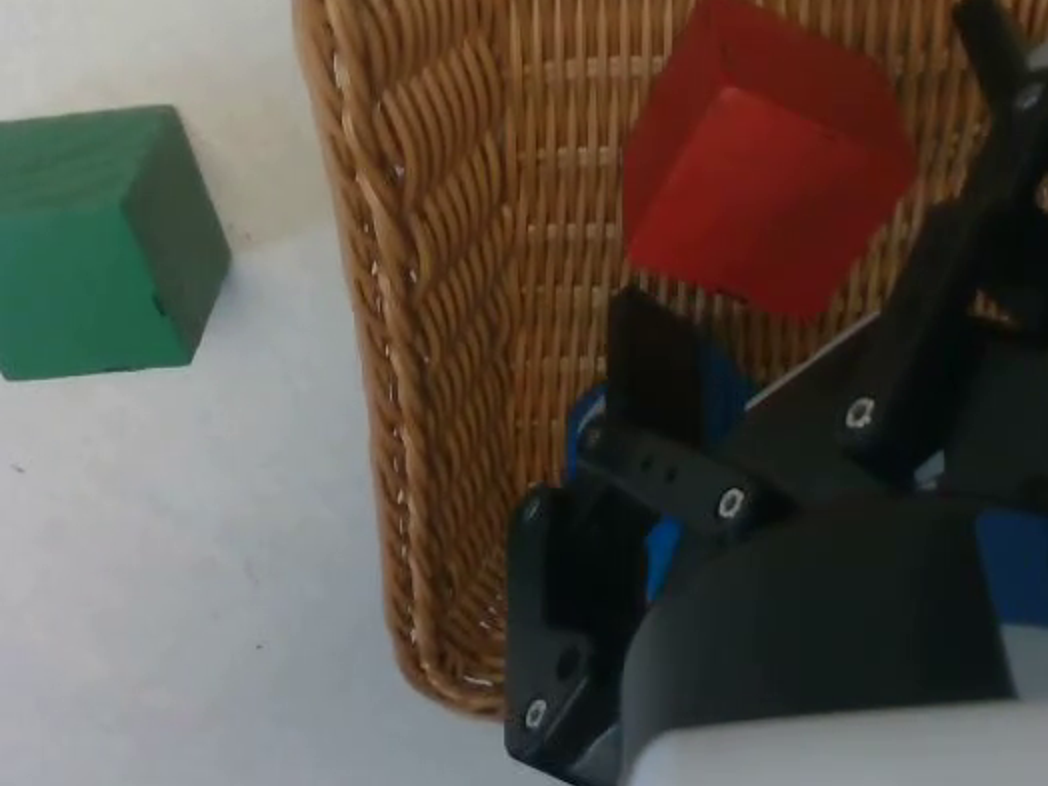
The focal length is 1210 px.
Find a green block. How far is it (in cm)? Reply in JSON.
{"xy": [99, 241], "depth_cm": 29.2}
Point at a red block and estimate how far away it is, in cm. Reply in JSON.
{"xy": [761, 157], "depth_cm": 26.2}
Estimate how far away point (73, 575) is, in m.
0.435
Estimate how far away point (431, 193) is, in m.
0.291
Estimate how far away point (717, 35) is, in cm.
26.9
